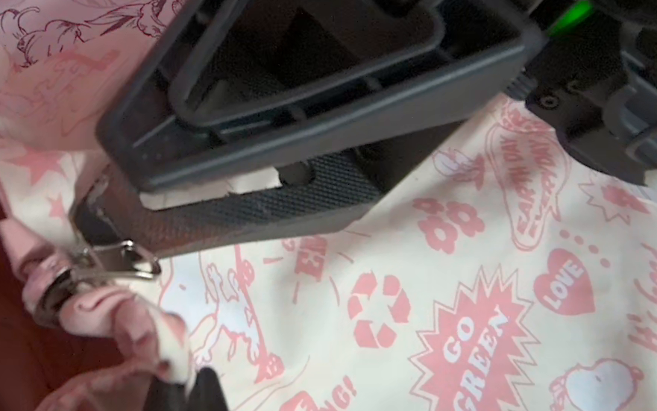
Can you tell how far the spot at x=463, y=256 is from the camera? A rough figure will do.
~26cm
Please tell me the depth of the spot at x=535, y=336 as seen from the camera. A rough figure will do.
~28cm
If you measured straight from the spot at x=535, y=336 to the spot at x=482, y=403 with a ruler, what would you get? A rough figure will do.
~5cm
